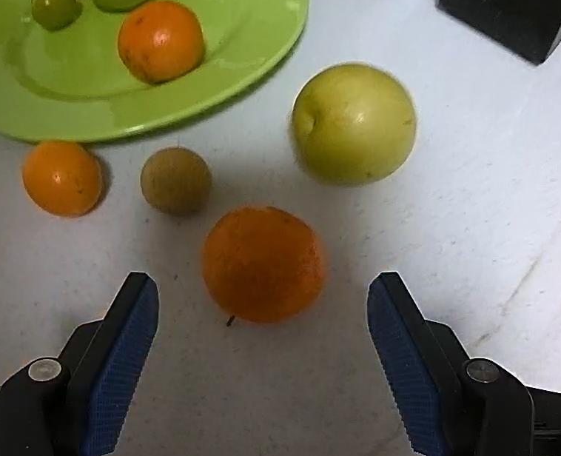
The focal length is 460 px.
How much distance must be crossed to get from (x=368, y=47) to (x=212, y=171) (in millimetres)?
122

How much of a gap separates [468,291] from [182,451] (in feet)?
0.40

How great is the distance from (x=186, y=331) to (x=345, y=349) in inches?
2.23

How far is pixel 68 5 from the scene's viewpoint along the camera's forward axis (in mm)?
235

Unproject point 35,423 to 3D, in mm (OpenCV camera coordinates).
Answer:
(-39, 34, 63)

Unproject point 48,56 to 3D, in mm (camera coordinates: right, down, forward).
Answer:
(-138, -97, 231)

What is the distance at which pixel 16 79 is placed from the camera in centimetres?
21.5

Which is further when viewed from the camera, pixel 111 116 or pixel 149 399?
pixel 111 116

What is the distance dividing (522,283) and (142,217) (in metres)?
0.16

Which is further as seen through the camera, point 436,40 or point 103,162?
point 436,40

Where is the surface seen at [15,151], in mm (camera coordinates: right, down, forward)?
(-133, -35, 200)

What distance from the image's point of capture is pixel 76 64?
22.7cm

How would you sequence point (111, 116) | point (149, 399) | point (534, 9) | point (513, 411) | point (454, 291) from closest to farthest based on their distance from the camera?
point (513, 411) → point (149, 399) → point (454, 291) → point (111, 116) → point (534, 9)

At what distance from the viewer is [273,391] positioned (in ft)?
0.49

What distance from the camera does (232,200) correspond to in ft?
0.62

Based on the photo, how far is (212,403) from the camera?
14.8 centimetres

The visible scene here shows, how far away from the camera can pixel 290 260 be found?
0.14 meters

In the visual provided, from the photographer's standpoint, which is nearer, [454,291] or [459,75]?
[454,291]

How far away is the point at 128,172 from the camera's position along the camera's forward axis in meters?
0.20

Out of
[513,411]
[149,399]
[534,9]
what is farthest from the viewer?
[534,9]

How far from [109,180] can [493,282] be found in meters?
0.17

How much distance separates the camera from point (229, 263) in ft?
0.46

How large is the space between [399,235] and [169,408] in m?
0.11
